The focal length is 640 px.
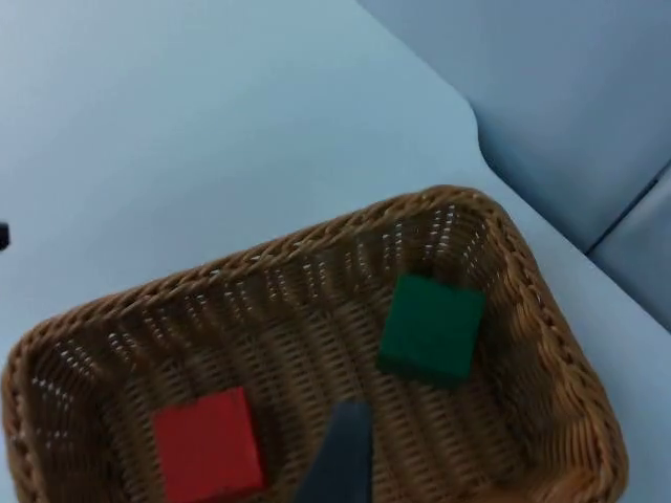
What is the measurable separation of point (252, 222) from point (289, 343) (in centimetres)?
9.2

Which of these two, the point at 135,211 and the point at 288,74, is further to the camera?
the point at 288,74

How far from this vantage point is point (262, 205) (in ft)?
1.448

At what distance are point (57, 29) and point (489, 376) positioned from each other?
16.21 inches

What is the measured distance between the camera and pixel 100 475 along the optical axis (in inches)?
14.19

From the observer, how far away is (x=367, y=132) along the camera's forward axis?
1.513 feet

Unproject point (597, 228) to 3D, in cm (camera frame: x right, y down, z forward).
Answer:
(18.3, -2.8, 44.8)

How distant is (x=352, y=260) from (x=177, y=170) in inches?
6.10

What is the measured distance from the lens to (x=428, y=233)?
384 mm

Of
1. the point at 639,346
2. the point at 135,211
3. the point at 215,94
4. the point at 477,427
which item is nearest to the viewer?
the point at 477,427

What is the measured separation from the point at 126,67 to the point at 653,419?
0.435 m

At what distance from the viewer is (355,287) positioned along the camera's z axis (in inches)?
15.84

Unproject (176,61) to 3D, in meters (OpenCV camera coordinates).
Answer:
(-0.119, -0.157, 0.486)

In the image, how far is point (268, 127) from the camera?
0.464 meters

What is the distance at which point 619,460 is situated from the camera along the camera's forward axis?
1.044 ft

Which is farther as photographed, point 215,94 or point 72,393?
point 215,94

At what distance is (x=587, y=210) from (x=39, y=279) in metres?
0.372

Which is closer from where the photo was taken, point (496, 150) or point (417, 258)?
point (417, 258)

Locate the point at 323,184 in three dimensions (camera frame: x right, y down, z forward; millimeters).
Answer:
(-8, -59, 447)

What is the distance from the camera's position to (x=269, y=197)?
444 millimetres

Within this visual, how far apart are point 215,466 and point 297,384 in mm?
82

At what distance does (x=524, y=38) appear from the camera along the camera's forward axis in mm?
384

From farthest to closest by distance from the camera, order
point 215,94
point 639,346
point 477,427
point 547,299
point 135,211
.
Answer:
point 215,94
point 135,211
point 639,346
point 477,427
point 547,299
